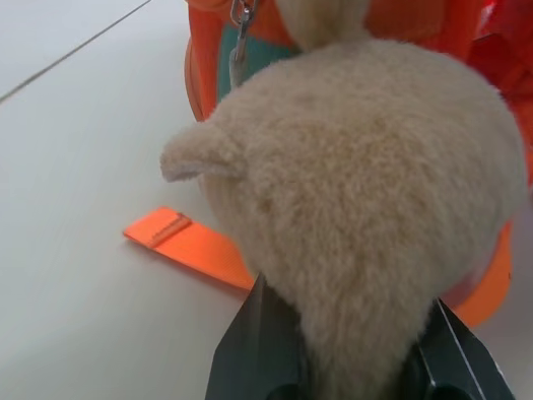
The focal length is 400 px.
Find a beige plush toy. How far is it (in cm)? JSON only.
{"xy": [356, 220], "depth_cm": 6.0}
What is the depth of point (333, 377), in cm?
6.1
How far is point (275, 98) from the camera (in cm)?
7.2
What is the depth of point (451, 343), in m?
0.06
